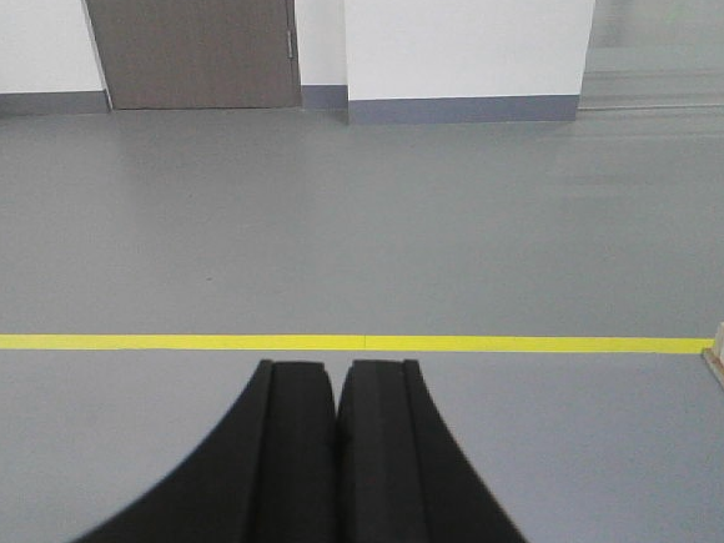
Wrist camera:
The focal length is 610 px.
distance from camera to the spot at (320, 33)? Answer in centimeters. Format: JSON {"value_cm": 267.3}
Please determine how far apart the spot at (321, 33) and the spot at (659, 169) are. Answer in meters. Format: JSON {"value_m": 1.474}
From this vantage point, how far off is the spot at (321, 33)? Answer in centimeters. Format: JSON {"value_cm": 267.2}
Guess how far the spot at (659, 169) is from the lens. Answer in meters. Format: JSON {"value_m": 2.162}
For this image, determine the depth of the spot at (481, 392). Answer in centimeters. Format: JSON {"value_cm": 133.0}
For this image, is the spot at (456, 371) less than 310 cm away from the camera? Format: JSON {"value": true}
